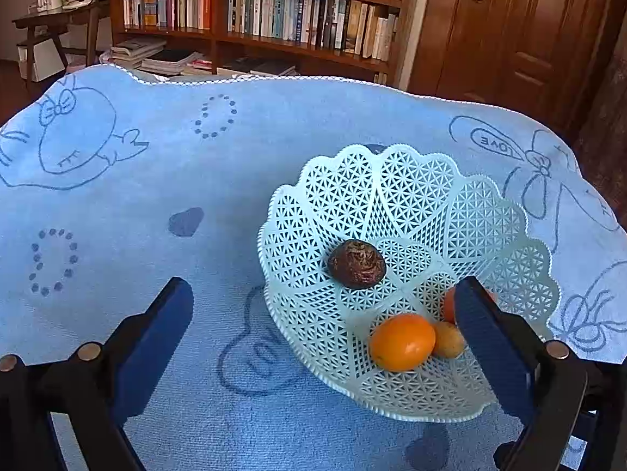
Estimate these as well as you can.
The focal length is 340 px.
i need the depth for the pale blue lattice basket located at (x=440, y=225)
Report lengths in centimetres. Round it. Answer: 28 cm
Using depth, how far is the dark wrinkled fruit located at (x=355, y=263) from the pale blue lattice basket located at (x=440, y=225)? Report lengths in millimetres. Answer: 97 mm
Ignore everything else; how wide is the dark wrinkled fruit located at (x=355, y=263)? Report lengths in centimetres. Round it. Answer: 4 cm
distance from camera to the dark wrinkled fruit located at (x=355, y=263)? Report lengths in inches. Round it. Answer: 9 in
